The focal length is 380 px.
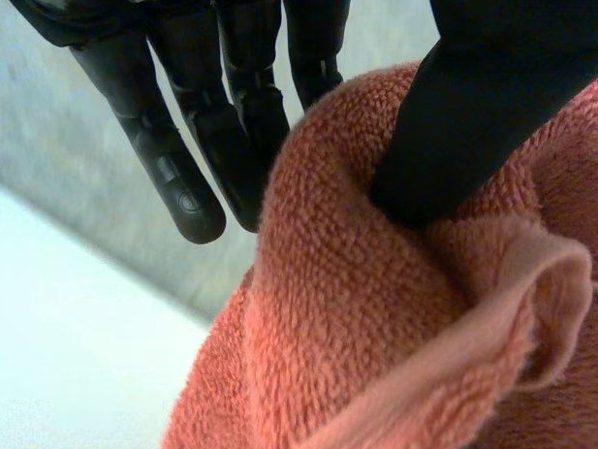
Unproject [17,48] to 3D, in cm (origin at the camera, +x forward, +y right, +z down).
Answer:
(44.8, -32.9, -20.5)

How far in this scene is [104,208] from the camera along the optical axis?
0.495 m

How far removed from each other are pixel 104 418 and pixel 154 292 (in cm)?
17.1

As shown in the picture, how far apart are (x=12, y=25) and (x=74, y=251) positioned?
0.270m

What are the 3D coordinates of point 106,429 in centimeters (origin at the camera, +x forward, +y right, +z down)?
(33.3, -17.1, 18.1)

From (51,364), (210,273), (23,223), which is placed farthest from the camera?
(210,273)

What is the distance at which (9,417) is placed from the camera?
0.317m

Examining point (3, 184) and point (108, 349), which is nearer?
point (108, 349)

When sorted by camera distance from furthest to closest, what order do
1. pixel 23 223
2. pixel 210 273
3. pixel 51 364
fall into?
pixel 210 273 → pixel 23 223 → pixel 51 364

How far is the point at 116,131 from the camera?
480 millimetres

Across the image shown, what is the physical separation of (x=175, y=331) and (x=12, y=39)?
390mm

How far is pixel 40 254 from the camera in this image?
414 mm

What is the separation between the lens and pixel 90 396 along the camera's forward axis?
12.93 inches

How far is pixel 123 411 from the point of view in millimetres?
342

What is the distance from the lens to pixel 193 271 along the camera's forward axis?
1.728 feet

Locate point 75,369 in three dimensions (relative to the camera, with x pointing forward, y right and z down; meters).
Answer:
(0.337, -0.200, 0.130)

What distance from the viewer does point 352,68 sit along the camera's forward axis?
0.503m

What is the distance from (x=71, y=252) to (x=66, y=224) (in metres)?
0.056

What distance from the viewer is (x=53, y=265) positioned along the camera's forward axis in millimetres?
415

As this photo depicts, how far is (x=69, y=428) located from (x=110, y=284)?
155 mm

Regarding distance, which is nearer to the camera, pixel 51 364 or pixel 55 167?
pixel 51 364

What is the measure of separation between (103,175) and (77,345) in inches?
8.98

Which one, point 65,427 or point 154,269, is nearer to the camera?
point 65,427
